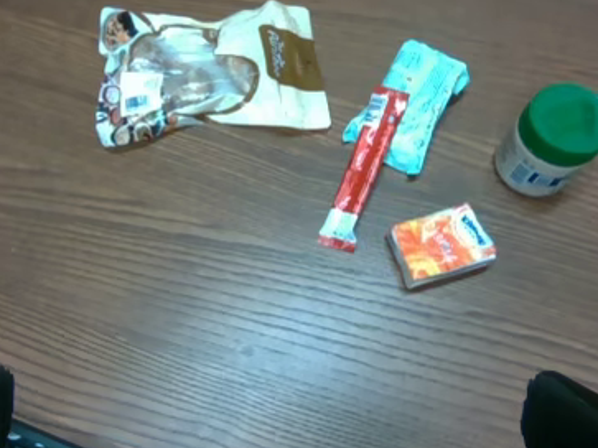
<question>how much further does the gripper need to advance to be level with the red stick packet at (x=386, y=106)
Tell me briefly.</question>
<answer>Still 41.6 cm.</answer>
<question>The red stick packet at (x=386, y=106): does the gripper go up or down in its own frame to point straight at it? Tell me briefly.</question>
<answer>Move down.</answer>
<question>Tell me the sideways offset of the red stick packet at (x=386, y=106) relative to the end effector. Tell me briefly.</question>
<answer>Close to 10.5 cm right.</answer>
